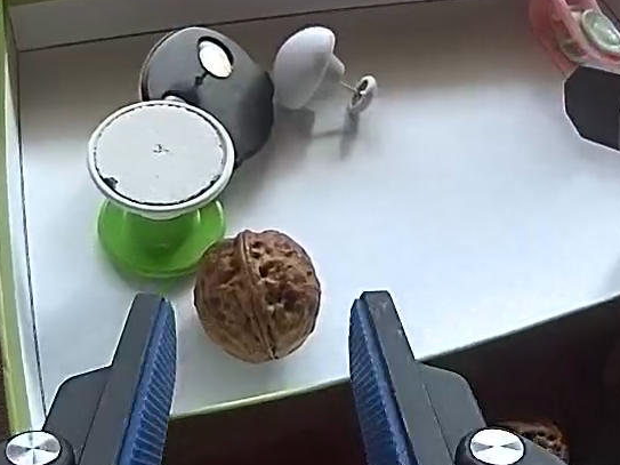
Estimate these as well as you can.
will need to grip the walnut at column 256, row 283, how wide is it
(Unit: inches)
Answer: 1.1 inches
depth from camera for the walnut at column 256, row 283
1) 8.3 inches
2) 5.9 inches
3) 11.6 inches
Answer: 2
